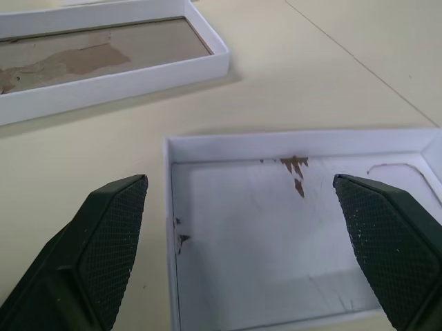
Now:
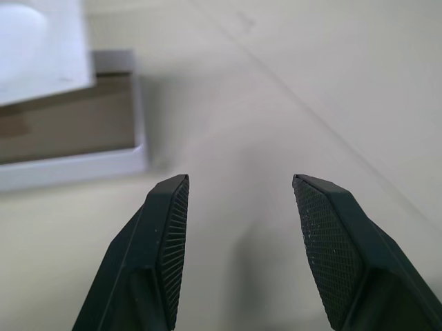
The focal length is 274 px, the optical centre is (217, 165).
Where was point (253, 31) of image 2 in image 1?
out of view
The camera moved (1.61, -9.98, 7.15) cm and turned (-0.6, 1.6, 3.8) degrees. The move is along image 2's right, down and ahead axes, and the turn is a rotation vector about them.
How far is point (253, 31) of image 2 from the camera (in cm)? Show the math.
Match in image 1: out of view, so can't triangulate
Depth ≈ 28.4 cm
